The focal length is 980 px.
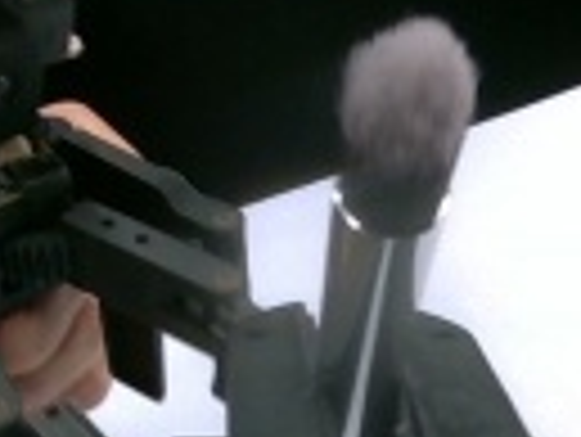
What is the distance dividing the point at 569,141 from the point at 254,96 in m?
0.374

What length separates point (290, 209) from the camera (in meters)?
0.533

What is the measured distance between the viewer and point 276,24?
2.717 feet

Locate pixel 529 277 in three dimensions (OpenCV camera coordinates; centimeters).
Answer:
(10.0, 2.5, 41.4)

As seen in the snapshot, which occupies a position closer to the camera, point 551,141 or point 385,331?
point 385,331

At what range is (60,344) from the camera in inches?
9.93

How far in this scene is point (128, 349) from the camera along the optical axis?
253mm

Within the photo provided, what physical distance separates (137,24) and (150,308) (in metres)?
0.607

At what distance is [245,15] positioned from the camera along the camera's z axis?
2.685 ft

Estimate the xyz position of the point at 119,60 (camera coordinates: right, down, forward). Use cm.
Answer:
(-13.9, -12.6, 80.3)

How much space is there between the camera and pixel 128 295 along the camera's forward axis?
0.744 feet

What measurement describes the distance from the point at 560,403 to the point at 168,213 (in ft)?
0.570

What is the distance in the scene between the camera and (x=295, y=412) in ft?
0.262

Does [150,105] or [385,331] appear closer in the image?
[385,331]

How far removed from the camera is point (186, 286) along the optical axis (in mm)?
214

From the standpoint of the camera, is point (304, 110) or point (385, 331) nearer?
point (385, 331)

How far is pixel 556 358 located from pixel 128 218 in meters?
0.195

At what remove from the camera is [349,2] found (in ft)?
2.752

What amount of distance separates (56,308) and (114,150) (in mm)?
43

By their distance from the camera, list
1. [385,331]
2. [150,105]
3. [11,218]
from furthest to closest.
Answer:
[150,105] > [11,218] > [385,331]

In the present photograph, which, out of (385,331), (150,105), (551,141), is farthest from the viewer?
(150,105)

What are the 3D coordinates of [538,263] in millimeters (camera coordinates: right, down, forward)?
(105, 20, 422)
